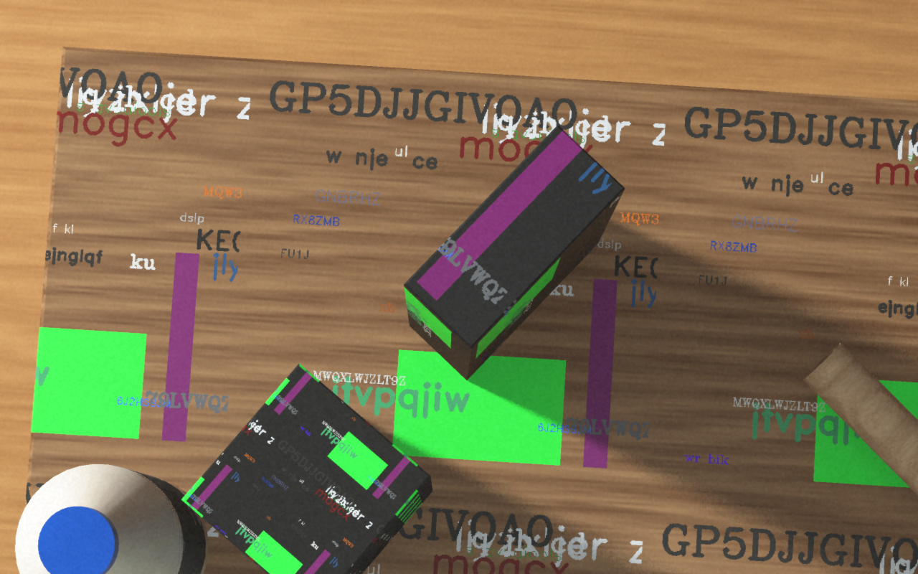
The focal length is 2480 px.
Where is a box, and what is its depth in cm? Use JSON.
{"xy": [309, 484], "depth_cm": 95.7}
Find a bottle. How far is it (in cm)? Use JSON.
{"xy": [110, 526], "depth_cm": 96.9}
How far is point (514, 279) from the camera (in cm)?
99.6
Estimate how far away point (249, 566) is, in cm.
115.9
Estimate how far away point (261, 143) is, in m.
1.18
